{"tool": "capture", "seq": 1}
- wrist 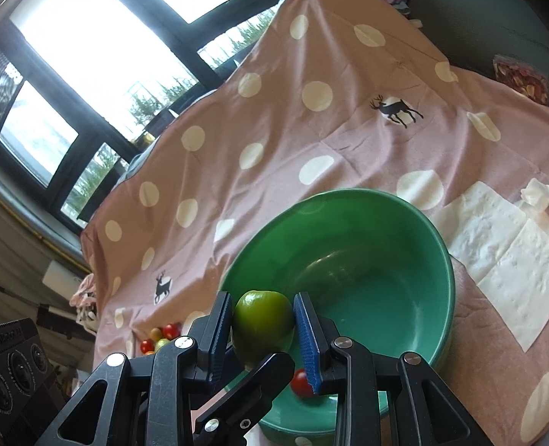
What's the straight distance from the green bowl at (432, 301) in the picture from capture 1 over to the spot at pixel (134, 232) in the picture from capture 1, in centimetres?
69.9
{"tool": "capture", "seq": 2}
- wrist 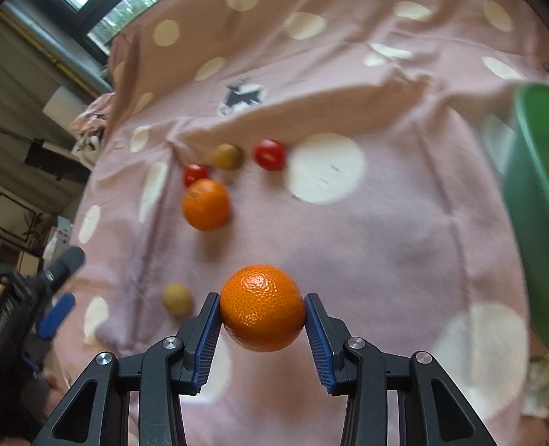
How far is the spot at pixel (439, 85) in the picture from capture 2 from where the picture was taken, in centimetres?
13.8
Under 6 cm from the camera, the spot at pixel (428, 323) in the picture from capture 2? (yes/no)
no
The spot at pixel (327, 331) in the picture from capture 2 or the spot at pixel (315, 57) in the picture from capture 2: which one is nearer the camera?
spot at pixel (327, 331) in the picture from capture 2
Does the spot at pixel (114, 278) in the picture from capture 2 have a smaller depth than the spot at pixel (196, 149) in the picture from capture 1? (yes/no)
yes
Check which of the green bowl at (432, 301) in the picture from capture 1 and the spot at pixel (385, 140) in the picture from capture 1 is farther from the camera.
spot at pixel (385, 140) in the picture from capture 1
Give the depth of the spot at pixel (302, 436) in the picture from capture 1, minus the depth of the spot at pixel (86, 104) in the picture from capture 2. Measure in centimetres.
-62.0
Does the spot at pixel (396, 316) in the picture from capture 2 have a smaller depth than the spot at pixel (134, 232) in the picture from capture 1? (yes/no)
yes
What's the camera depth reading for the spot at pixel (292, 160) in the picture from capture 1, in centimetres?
43.3
